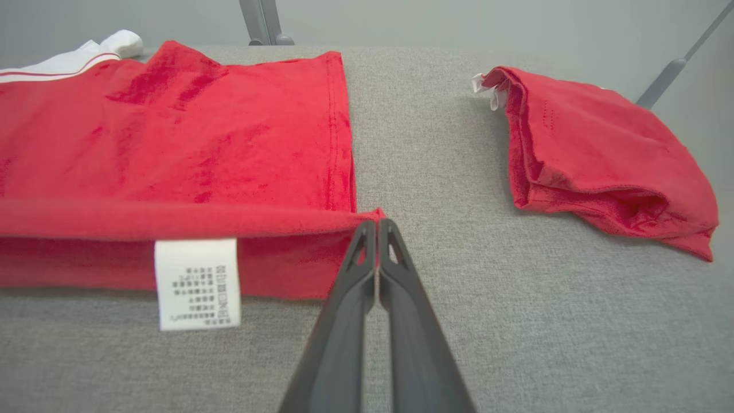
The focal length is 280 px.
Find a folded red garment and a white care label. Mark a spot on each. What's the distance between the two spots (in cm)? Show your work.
Folded red garment: at (596, 155), depth ≈ 18.4 cm
White care label: at (198, 283), depth ≈ 9.3 cm
Gap across the image ≈ 21.9 cm
Depth gap = 18.4 − 9.3 = 9.1 cm
Total distance = √(gap across the image² + depth gap²) = √(21.9² + 9.1²) = 23.7 cm
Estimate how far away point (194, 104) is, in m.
0.252
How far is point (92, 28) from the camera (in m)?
0.595
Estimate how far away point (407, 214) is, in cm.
19.5
